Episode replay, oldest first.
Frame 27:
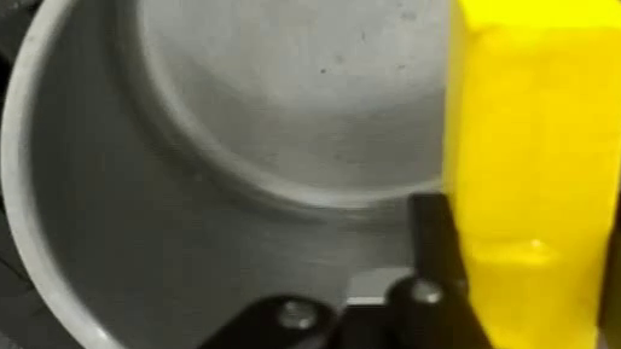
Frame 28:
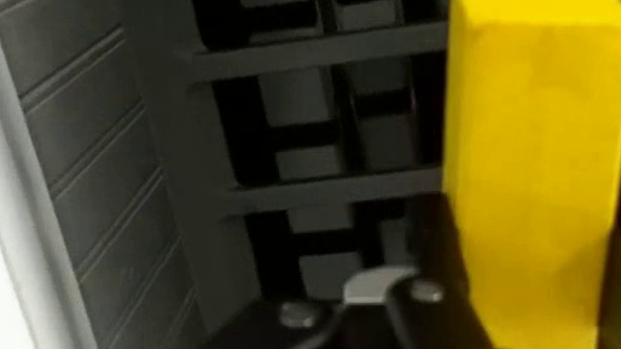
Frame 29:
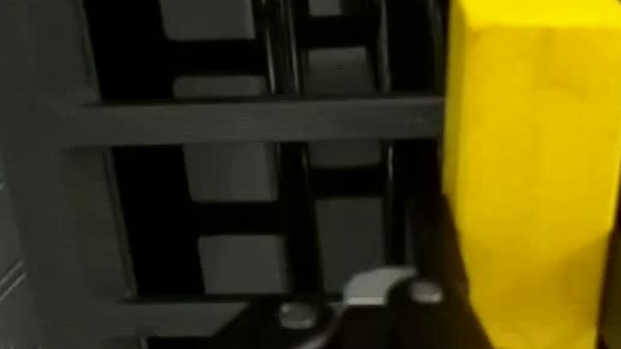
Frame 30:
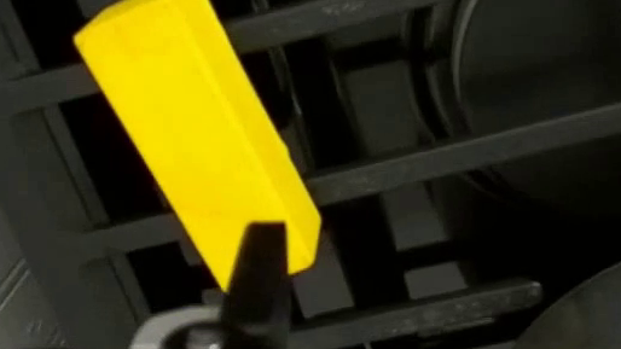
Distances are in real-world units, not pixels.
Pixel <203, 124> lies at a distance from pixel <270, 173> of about 19 mm.
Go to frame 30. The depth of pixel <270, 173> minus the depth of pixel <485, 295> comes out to -61 mm.
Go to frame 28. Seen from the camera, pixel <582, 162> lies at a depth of 146 mm.
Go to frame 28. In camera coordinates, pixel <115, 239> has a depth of 466 mm.
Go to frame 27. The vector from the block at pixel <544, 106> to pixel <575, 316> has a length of 41 mm.
